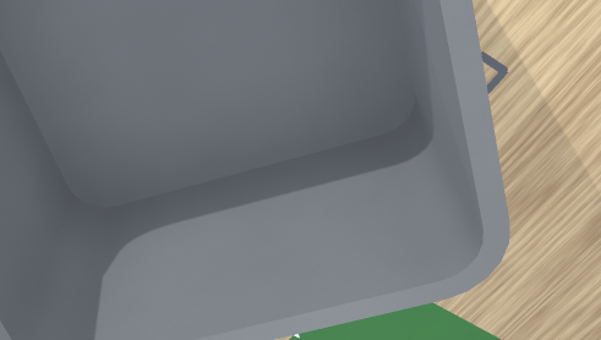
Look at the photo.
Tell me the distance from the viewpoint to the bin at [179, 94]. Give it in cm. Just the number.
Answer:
26.3
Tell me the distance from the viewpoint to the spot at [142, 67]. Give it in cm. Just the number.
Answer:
25.6
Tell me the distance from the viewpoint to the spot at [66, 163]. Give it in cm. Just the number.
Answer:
27.3
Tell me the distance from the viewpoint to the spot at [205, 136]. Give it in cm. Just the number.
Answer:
27.2
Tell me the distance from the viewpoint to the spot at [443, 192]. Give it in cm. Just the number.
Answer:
23.3
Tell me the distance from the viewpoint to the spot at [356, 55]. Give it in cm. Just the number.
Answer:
26.1
